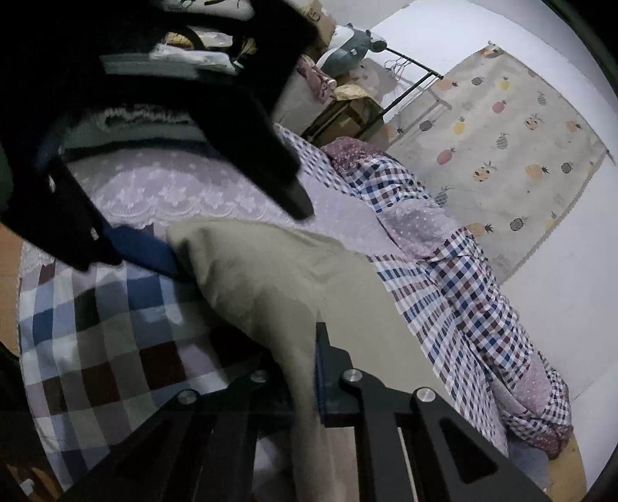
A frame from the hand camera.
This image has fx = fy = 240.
Distance from camera to the black metal rack at (410,90): does it exceed 23 inches?
yes
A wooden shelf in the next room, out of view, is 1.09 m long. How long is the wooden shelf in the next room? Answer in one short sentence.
The wooden shelf is 1.09 m long.
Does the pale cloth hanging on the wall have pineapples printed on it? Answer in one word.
Yes
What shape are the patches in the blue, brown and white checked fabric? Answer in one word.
Square
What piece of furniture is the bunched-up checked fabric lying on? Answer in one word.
Bed
